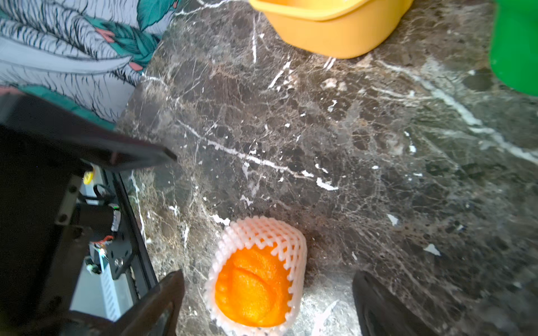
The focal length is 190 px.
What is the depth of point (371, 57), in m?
0.183
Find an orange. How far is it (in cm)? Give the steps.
Position in the image: (253, 296)
Opposite edges: (215, 286), (290, 286)
Apparent span = 290 - 215 = 75 px
Real span ≈ 5.2 cm
Depth = focal length × real span / apparent span = 190 × 5.2 / 75 = 13.2 cm
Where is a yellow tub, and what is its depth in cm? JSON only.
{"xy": [337, 28], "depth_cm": 15.4}
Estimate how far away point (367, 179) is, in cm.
16.2
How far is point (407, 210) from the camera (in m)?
0.143
